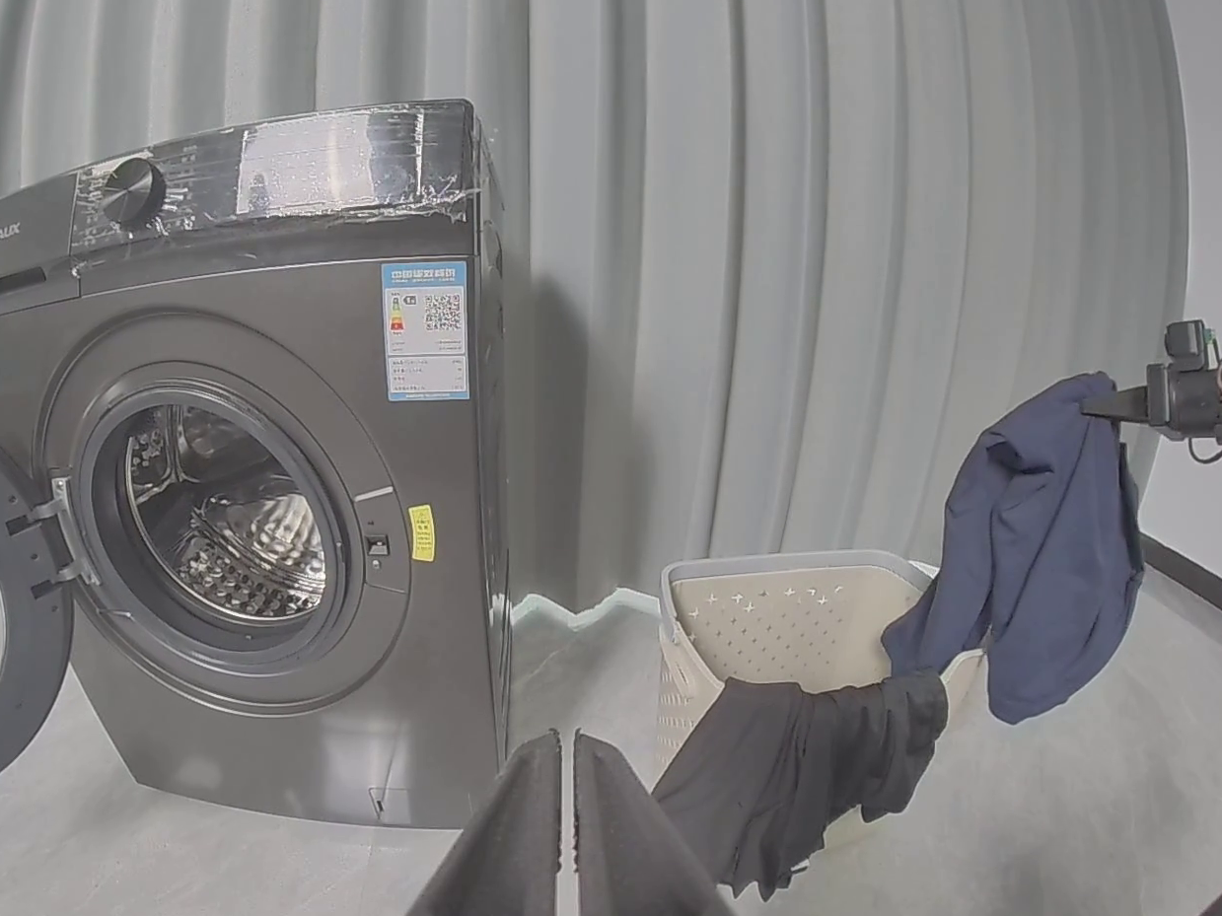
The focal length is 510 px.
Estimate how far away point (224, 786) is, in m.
0.58
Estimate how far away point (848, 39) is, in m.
0.78
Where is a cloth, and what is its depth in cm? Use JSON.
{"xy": [776, 762], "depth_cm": 40.9}
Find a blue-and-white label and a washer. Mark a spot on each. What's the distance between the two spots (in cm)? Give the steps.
Blue-and-white label: pixel (428, 336), depth ≈ 39.5 cm
Washer: pixel (237, 341), depth ≈ 39.4 cm
Difference across the image ≈ 17.5 cm
Depth difference = 39.5 - 39.4 = 0.1 cm
Total distance = sqrt(difference across the image^2 + depth difference^2) = sqrt(17.5^2 + 0.1^2) = 17.5 cm
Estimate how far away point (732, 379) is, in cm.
103.8
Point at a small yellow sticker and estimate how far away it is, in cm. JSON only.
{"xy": [421, 515], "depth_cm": 44.7}
